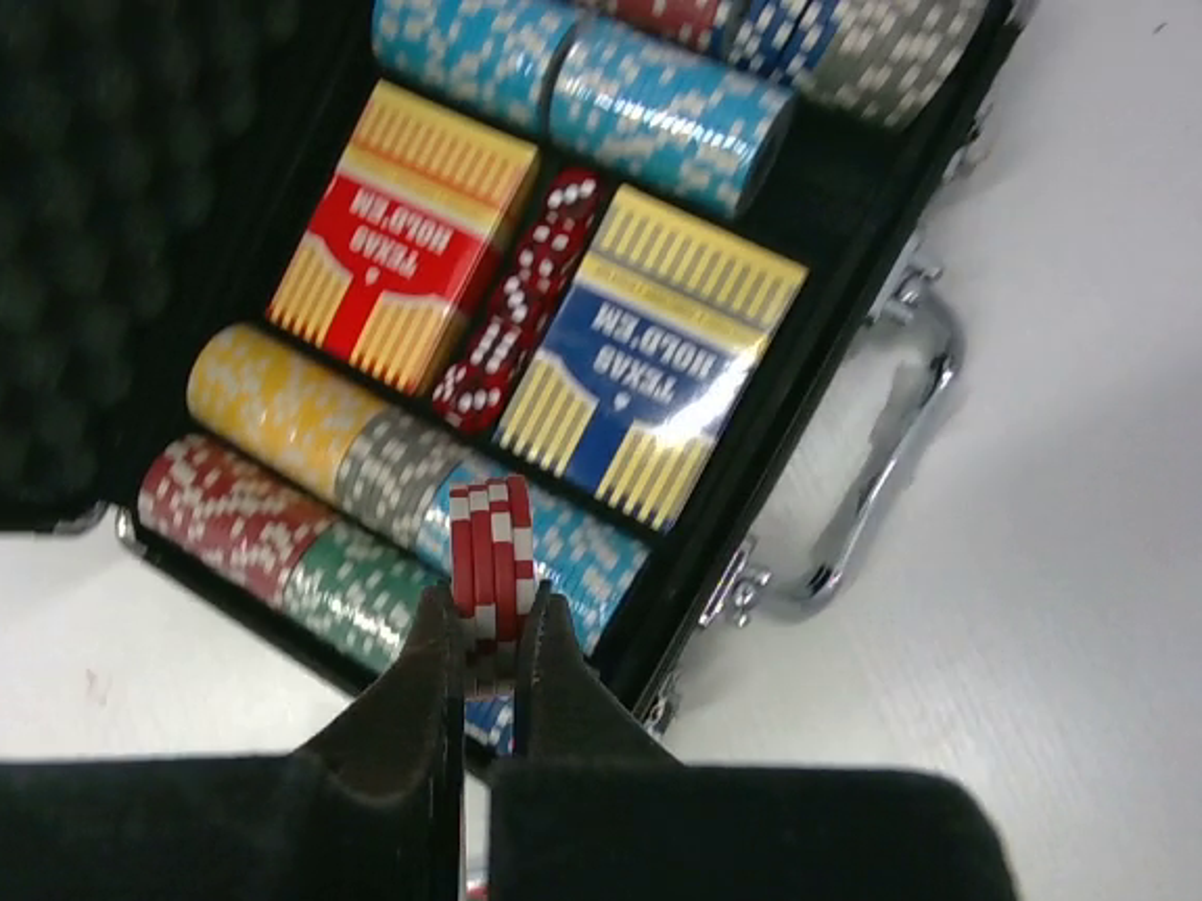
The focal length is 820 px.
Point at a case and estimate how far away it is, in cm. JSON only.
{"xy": [99, 172], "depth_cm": 24.9}
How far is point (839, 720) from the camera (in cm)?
27.4
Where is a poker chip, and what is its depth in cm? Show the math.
Position in the image: (214, 502)
Edges: (202, 559), (258, 468)
Apparent size = sqrt((258 - 202)^2 + (559 - 468)^2) = 107 px
Real size: about 3.7 cm
Distance from the camera = focal length * real size / apparent size = 820 * 3.7 / 107 = 28.4 cm
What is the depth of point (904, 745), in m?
0.268
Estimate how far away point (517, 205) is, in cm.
27.8
